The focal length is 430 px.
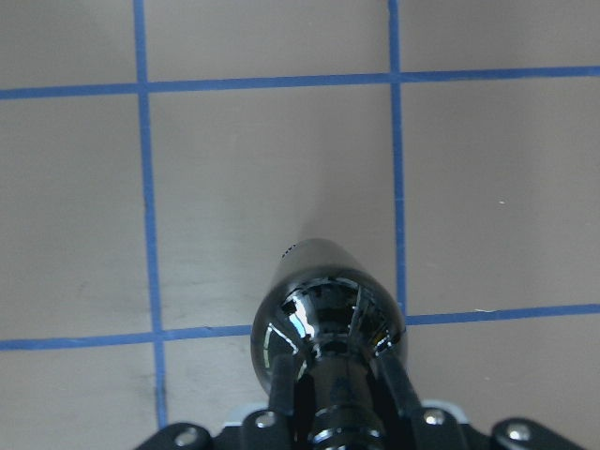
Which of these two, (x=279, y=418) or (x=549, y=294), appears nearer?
(x=279, y=418)

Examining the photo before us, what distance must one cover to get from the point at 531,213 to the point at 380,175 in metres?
0.158

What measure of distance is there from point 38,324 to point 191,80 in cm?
28.1

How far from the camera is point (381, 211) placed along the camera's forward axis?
1.409 feet

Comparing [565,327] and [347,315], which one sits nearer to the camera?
[347,315]

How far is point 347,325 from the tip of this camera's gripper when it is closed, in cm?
3.3

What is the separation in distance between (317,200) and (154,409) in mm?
264

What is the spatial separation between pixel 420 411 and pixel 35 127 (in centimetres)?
43.4

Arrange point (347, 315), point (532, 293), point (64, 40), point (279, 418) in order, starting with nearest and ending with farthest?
point (279, 418) < point (347, 315) < point (64, 40) < point (532, 293)

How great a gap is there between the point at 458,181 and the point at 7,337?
1.540 ft

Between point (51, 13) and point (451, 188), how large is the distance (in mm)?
418

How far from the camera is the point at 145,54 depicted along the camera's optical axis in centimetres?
41.1

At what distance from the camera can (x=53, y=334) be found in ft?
1.389

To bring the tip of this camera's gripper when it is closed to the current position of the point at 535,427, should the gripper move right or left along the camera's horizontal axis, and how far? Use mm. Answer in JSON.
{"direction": "right", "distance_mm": 45}

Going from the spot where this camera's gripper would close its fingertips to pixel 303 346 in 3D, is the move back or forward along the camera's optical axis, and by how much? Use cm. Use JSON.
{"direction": "forward", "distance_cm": 2.4}

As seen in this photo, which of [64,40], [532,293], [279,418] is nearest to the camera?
[279,418]

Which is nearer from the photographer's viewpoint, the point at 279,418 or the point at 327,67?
the point at 279,418

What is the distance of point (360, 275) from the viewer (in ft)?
0.704

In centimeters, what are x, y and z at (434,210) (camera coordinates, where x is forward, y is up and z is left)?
(43.2, 1.4, -13.0)

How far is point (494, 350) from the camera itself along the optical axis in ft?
1.451

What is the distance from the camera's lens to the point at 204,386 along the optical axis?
1.419ft

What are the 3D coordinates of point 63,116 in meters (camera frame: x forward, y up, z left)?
(0.411, 0.102, 0.229)

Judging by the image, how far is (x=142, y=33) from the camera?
1.344 ft

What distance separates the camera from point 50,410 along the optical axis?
428mm

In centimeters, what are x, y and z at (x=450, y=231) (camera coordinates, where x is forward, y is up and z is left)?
(43.3, -0.7, -14.6)

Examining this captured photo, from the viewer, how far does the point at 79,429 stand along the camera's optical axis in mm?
430

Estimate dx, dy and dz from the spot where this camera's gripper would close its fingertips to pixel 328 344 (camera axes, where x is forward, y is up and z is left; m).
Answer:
(0.016, 0.009, 0.002)
